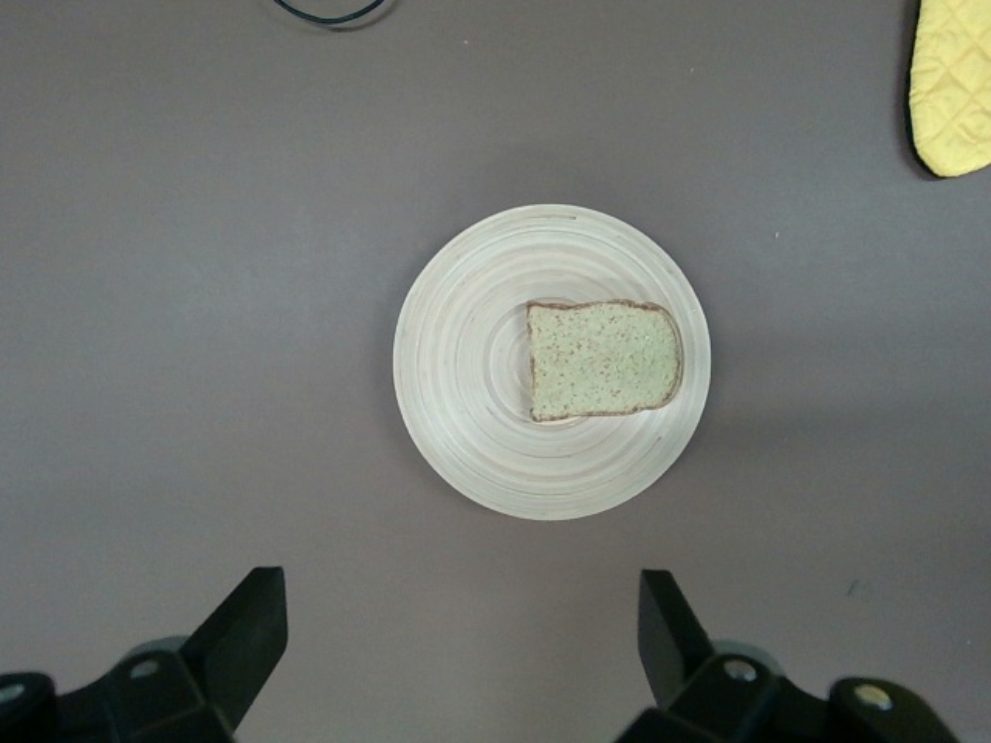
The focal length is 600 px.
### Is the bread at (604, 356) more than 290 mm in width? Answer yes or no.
no

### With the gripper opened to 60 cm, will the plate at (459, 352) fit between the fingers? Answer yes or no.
yes

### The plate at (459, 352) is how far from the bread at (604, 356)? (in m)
0.143 m

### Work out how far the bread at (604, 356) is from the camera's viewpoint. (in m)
0.577 m

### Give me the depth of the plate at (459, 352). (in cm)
59.9 cm

